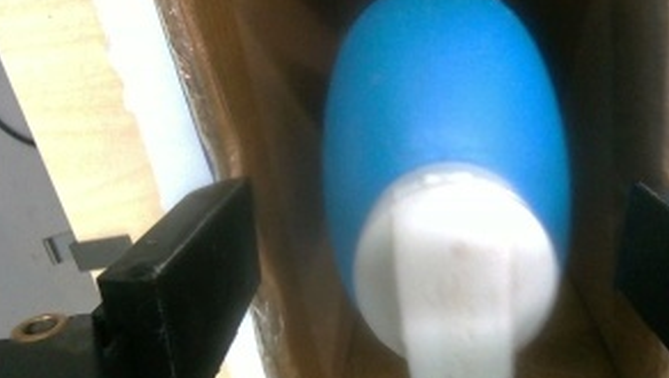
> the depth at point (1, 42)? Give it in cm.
around 31.9 centimeters
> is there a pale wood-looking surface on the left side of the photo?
yes, there is
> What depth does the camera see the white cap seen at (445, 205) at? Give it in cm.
around 7.1 centimeters
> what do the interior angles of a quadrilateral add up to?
they add up to 360 degrees.
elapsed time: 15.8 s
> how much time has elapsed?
15.8 s
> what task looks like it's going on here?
picking up or placing a bottle in a box
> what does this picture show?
a close view from above of a blue bottle with a white top inside a brown box, with black gripper fingers on either side.
